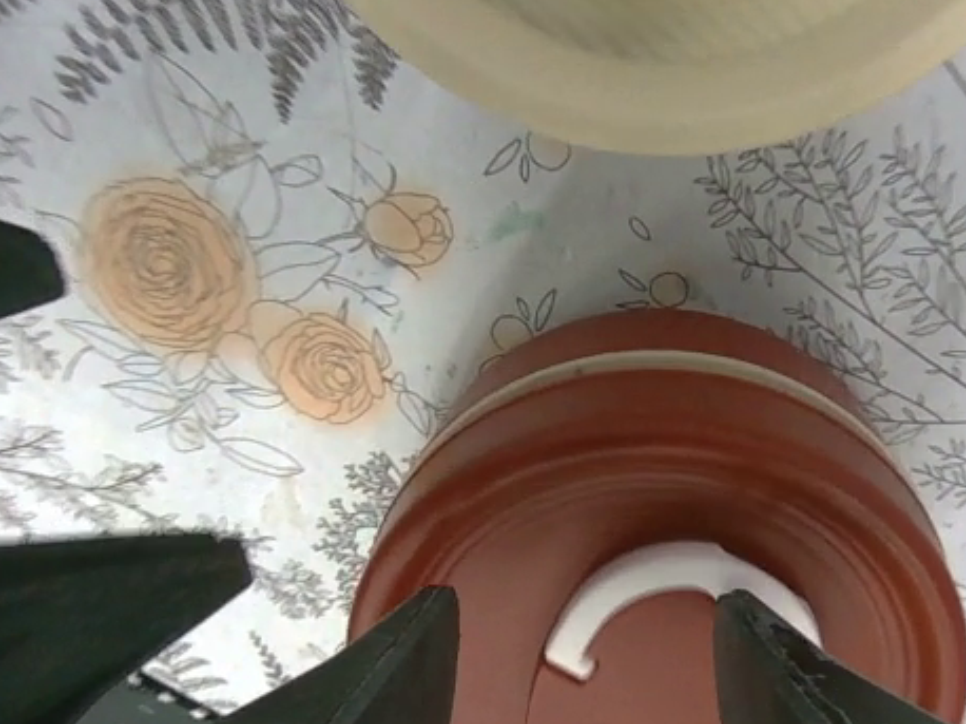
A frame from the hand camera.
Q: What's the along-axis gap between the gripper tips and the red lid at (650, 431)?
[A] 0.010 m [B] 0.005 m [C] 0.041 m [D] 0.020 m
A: D
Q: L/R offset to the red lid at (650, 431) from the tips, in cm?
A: 1.1 cm right
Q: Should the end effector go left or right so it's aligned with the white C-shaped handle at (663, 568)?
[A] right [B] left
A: A
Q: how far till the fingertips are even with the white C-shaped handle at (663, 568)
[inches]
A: 0.3 in
